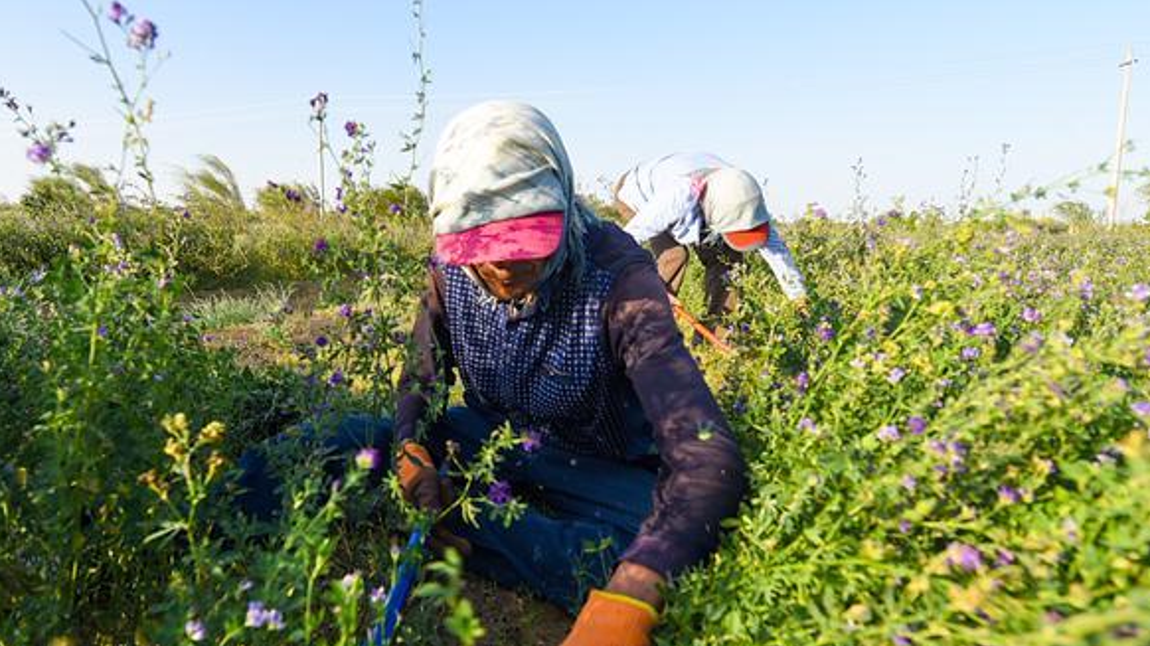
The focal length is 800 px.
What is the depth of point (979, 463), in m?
0.806
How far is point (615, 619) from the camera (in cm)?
93.7
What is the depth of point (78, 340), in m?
0.919
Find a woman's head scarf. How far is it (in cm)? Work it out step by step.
Pixel: (506, 178)
Edges: (443, 131), (581, 240)
Apparent size = √((581 - 443)² + (240 - 131)²) = 176 px
Physical size ≈ 27.2 cm
Depth = focal length · physical size / apparent size = 800 · 27.2 / 176 = 123.6 cm
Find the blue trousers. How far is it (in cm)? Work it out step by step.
Pixel: (542, 479)
Edges: (249, 451), (637, 534)
Apparent size = √((637 - 249)² + (534 - 451)²) = 397 px
Physical size ≈ 69.2 cm
Depth = focal length · physical size / apparent size = 800 · 69.2 / 397 = 139.4 cm
